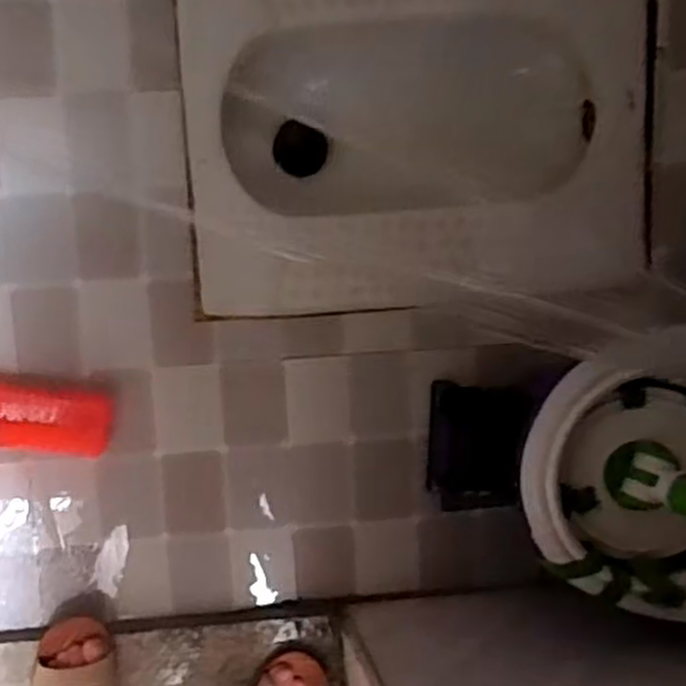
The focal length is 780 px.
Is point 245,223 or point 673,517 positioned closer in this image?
point 673,517

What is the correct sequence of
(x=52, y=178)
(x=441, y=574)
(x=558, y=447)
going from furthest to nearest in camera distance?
(x=441, y=574) → (x=52, y=178) → (x=558, y=447)

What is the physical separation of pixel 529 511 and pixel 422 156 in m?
0.500

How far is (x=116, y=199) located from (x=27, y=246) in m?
0.111

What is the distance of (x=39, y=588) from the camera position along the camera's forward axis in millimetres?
848

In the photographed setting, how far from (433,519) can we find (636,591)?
10.17 inches

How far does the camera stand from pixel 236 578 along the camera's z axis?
2.873ft

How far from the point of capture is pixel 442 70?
100.2 cm

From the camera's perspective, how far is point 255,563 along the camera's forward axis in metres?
0.891

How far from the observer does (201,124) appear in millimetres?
871

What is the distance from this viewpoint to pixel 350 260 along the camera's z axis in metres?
0.883

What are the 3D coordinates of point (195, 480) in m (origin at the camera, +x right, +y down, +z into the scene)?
(-0.171, 0.159, 0.880)

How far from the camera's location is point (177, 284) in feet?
2.870

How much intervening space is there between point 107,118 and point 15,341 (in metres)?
0.262

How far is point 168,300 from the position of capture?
0.874 m

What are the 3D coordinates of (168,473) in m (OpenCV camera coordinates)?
(-0.201, 0.150, 0.875)

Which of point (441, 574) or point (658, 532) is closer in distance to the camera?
point (658, 532)

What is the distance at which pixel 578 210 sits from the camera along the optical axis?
1.002 m

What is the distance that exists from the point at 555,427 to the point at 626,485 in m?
0.077

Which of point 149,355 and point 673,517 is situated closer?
point 673,517

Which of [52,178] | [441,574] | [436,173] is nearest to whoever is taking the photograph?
[52,178]

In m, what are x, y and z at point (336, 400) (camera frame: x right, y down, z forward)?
(-0.009, 0.067, 0.909)

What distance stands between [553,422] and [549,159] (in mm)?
409
